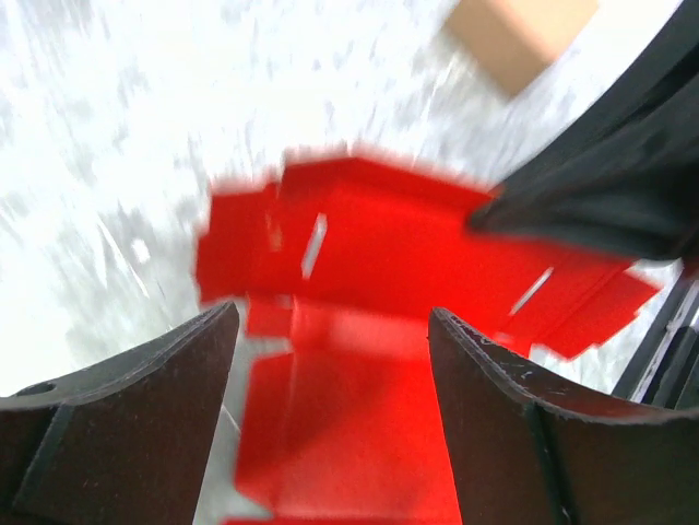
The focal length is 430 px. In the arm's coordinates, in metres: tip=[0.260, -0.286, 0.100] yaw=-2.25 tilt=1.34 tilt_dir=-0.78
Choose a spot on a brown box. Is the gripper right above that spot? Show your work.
Brown box: pixel (516, 38)
Where the gripper would land: (267, 362)
Gap right in the picture ≈ 0.170 m
Gap up in the picture ≈ 0.277 m
Picture right, in the arm's axes = (cos(yaw), sin(yaw)) = (cos(-2.25), sin(-2.25)) = (-0.628, -0.778)
Picture up, in the arm's axes = (-sin(yaw), cos(yaw)) = (0.778, -0.628)
Move = gap right · picture right + gap up · picture up = 0.170 · (-0.628, -0.778) + 0.277 · (0.778, -0.628) = (0.109, -0.306) m
New position = tip + move = (0.260, -0.286) + (0.109, -0.306) = (0.369, -0.592) m
Length of the move = √(0.109² + (-0.306)²) = 0.325 m
Lined up (within 0.02 m)? 0.325 ≥ 0.02, so no
